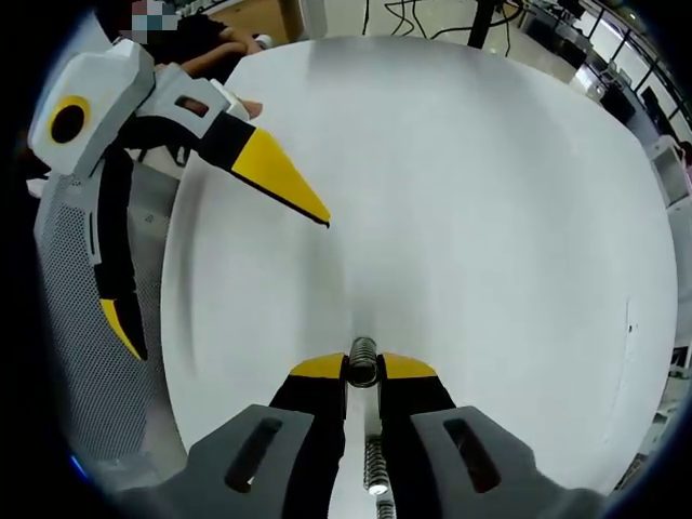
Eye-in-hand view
Prompt: Of point column 351, row 111 and point column 439, row 242, which sits deeper in the scene?
Response: point column 351, row 111

Prompt: Tell me: point column 372, row 150 or point column 479, row 271, which is nearer the camera?
Response: point column 479, row 271

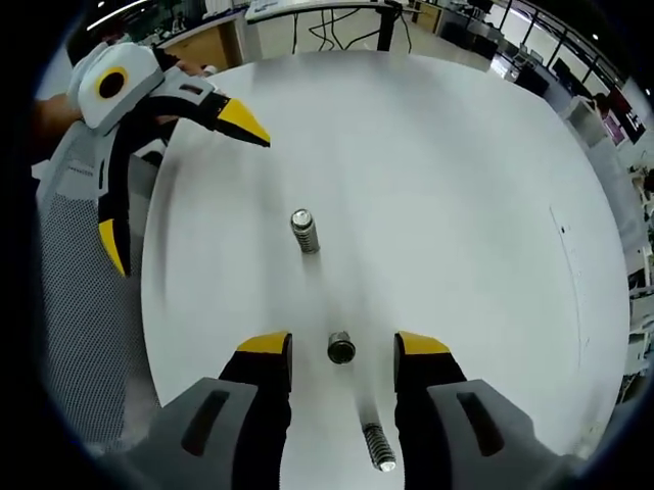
Prompt: Of point column 371, row 417 and point column 468, row 249, which sits deeper in the scene?
Response: point column 468, row 249

Prompt: Tell me: point column 476, row 241 or point column 380, row 86, which is nearer the camera?
Response: point column 476, row 241

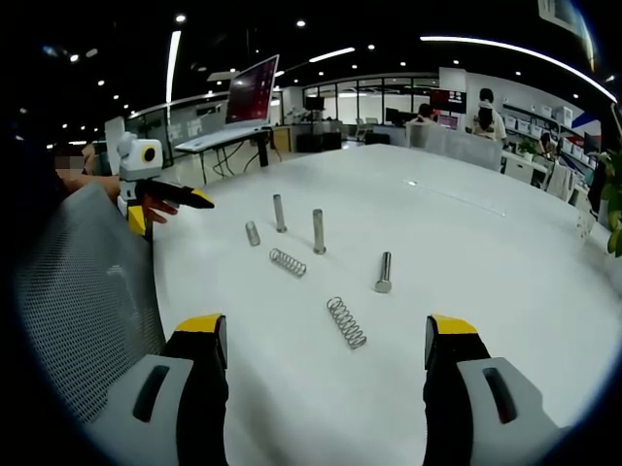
Prompt: Of point column 385, row 291 and point column 213, row 76, which sits deeper in the scene?
Response: point column 213, row 76

Prompt: Tell me: point column 265, row 234 or point column 375, row 253, which is nearer the camera?
Response: point column 375, row 253

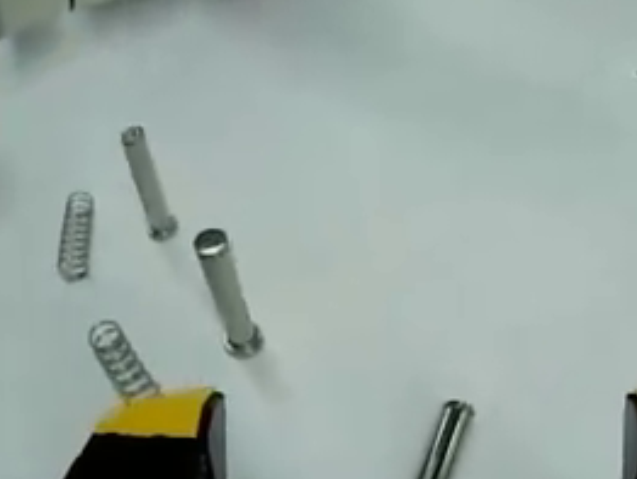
Prompt: Of point column 616, row 88 and point column 431, row 327, which sits deeper in the scene?
Response: point column 616, row 88

Prompt: Tell me: point column 353, row 193 or point column 261, row 356, which is nearer the camera?
Response: point column 261, row 356

